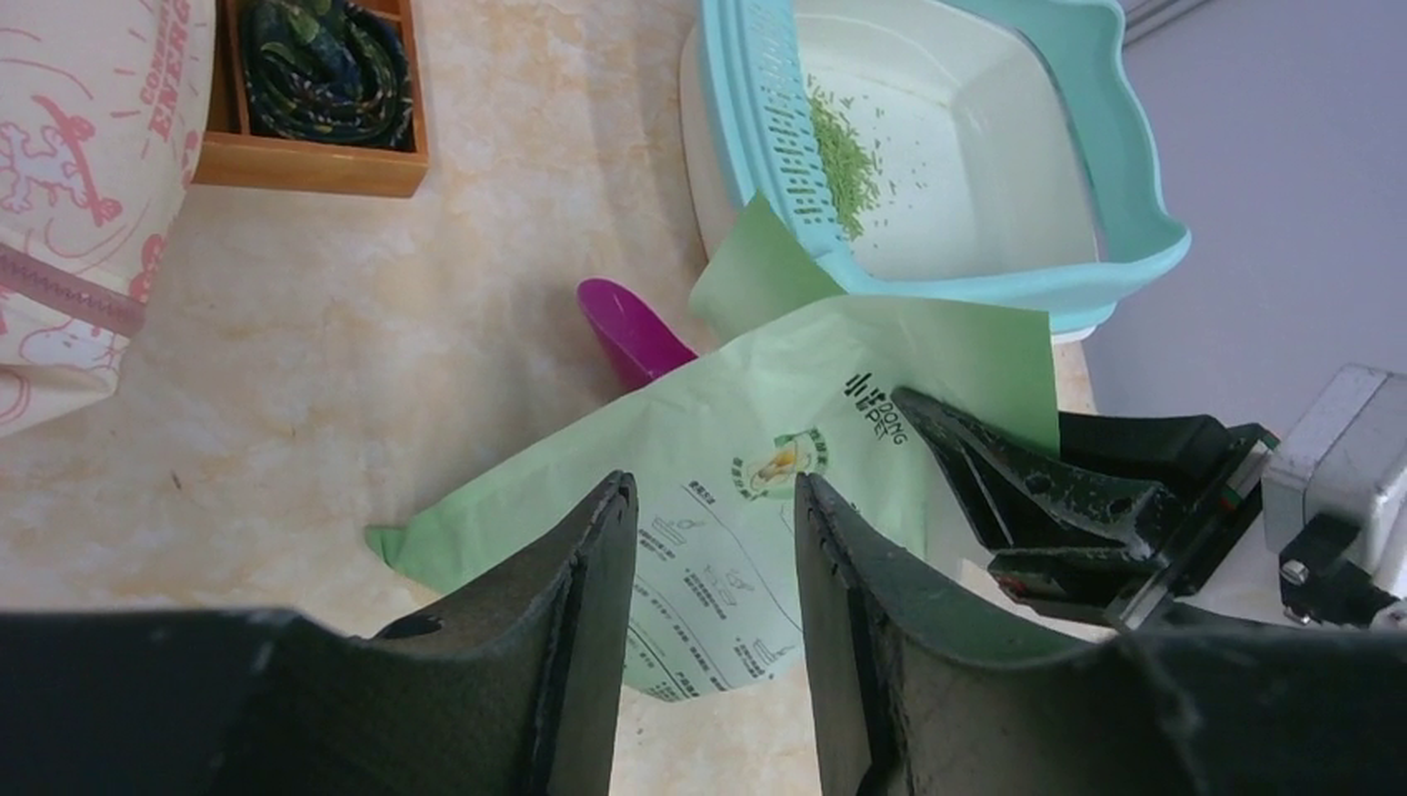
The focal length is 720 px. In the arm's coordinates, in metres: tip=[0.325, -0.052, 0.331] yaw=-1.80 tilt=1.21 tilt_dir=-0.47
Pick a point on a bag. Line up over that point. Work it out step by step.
Bag: pixel (105, 62)
Spot straight below the gripper: (442, 555)
Gap right in the image ~ -0.157 m
Gap up in the image ~ 0.171 m
Image right, in the arm's axes = (cos(yaw), sin(yaw)) = (cos(-1.80), sin(-1.80)) = (-0.227, -0.974)
Image up, in the arm's axes = (-sin(yaw), cos(yaw)) = (0.974, -0.227)
Move = gap right * image right + gap up * image up = -0.157 * (-0.227, -0.974) + 0.171 * (0.974, -0.227) = (0.202, 0.114) m
Target = tip + move = (0.325, -0.052) + (0.202, 0.114) = (0.527, 0.062) m
Length of the move = sqrt(0.202**2 + 0.114**2) = 0.232 m
Lined up already (within 0.02 m)? 0.232 >= 0.02, so no
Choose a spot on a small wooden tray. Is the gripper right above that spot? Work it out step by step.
Small wooden tray: pixel (246, 161)
Spot straight below the gripper: (442, 555)
Gap right in the image ~ -0.118 m
Gap up in the image ~ 0.194 m
Image right, in the arm's axes = (cos(yaw), sin(yaw)) = (cos(-1.80), sin(-1.80)) = (-0.227, -0.974)
Image up, in the arm's axes = (-sin(yaw), cos(yaw)) = (0.974, -0.227)
Move = gap right * image right + gap up * image up = -0.118 * (-0.227, -0.974) + 0.194 * (0.974, -0.227) = (0.216, 0.071) m
Target = tip + move = (0.325, -0.052) + (0.216, 0.071) = (0.541, 0.019) m
Length of the move = sqrt(0.216**2 + 0.071**2) = 0.227 m
Lined up (within 0.02 m)? 0.227 >= 0.02, so no
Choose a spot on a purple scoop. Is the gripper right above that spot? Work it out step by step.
Purple scoop: pixel (647, 352)
Spot straight below the gripper: (442, 555)
Gap right in the image ~ 0.123 m
Gap up in the image ~ 0.140 m
Image right, in the arm's axes = (cos(yaw), sin(yaw)) = (cos(-1.80), sin(-1.80)) = (-0.227, -0.974)
Image up, in the arm's axes = (-sin(yaw), cos(yaw)) = (0.974, -0.227)
Move = gap right * image right + gap up * image up = 0.123 * (-0.227, -0.974) + 0.140 * (0.974, -0.227) = (0.108, -0.152) m
Target = tip + move = (0.325, -0.052) + (0.108, -0.152) = (0.433, -0.204) m
Length of the move = sqrt(0.108**2 + (-0.152)**2) = 0.186 m
Lined up (within 0.02 m)? 0.186 >= 0.02, so no
